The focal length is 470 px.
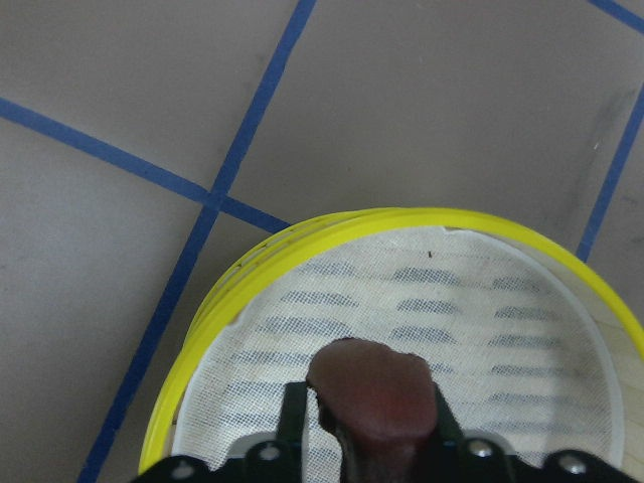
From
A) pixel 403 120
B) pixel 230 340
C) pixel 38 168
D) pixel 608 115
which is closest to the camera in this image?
pixel 230 340

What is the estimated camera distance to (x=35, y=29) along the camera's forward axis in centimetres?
26.6

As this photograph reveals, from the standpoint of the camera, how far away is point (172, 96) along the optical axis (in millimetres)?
280

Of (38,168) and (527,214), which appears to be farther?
(527,214)

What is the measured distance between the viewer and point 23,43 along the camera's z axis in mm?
265

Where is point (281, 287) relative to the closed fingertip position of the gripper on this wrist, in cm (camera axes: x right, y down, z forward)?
(-3.1, -3.8, 4.1)

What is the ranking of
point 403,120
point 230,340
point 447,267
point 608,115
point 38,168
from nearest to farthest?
1. point 230,340
2. point 447,267
3. point 38,168
4. point 403,120
5. point 608,115

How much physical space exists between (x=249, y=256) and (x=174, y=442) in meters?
0.110

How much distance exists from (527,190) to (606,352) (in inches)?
5.21

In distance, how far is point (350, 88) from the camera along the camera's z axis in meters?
0.298

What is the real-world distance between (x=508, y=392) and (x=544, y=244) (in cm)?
7.6

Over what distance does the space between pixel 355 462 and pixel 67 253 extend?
8.80 inches

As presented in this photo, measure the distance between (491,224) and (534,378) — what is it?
0.282ft

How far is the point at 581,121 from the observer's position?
326 mm

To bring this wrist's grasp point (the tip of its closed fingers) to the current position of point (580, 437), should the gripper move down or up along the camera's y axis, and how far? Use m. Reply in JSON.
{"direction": "down", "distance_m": 0.037}

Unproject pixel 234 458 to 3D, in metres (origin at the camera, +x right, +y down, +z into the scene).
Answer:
(-0.023, 0.055, 0.117)

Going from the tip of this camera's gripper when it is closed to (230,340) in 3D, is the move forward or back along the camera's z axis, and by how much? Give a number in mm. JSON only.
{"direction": "forward", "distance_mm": 34}

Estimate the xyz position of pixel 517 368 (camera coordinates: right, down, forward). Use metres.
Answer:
(0.092, 0.062, 0.224)

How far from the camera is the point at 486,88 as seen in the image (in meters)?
0.314

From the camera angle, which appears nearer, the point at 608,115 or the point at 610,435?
the point at 610,435

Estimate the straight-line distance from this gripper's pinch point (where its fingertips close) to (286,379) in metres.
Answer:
0.054

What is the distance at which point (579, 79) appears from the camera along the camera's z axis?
32.5 cm

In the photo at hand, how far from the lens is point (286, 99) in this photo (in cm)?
29.1

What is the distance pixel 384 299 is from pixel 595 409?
0.118m

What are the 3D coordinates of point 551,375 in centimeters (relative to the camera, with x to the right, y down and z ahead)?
(11.0, 6.6, 22.7)

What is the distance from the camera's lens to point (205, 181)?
28.4 cm

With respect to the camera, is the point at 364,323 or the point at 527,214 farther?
the point at 527,214
